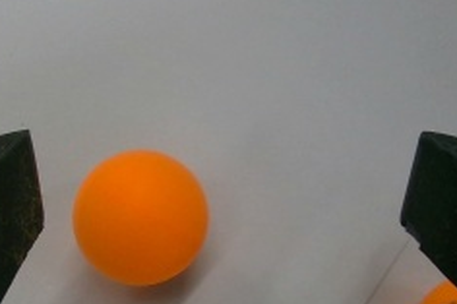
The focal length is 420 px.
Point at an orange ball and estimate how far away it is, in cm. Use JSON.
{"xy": [140, 210], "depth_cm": 10.8}
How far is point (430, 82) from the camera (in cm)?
20.1
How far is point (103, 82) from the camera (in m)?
0.172
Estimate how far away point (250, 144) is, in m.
0.169
